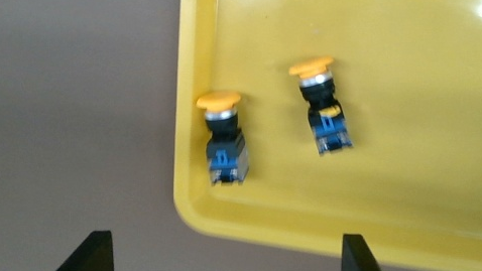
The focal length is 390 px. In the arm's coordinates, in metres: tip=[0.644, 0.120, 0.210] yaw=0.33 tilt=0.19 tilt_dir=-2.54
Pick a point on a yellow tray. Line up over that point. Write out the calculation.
Yellow tray: at (452, 45)
Going straight down, the gripper lands at: (282, 127)
Offset right in the image ≈ 0.144 m
Offset up in the image ≈ 0.075 m
Image right, in the arm's axes = (cos(yaw), sin(yaw)) = (cos(0.33), sin(0.33)) = (0.946, 0.324)
Image up, in the arm's axes = (-sin(yaw), cos(yaw)) = (-0.324, 0.946)
Move = offset right * image right + offset up * image up = 0.144 * (0.946, 0.324) + 0.075 * (-0.324, 0.946) = (0.112, 0.118) m
New position = tip + move = (0.644, 0.120) + (0.112, 0.118) = (0.756, 0.238) m
Length of the move = sqrt(0.112^2 + 0.118^2) = 0.163 m
Lined up before the move (within 0.02 m)? 0.163 >= 0.02, so no
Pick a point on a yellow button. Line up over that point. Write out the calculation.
Yellow button: at (215, 101)
Going straight down, the gripper lands at: (282, 127)
Offset right in the image ≈ -0.055 m
Offset up in the image ≈ 0.030 m
Image right, in the arm's axes = (cos(yaw), sin(yaw)) = (cos(0.33), sin(0.33)) = (0.946, 0.324)
Image up, in the arm's axes = (-sin(yaw), cos(yaw)) = (-0.324, 0.946)
Move = offset right * image right + offset up * image up = -0.055 * (0.946, 0.324) + 0.030 * (-0.324, 0.946) = (-0.062, 0.011) m
New position = tip + move = (0.644, 0.120) + (-0.062, 0.011) = (0.582, 0.131) m
Length of the move = sqrt((-0.062)^2 + 0.011^2) = 0.063 m
Lined up before the move (within 0.02 m)? 0.063 >= 0.02, so no
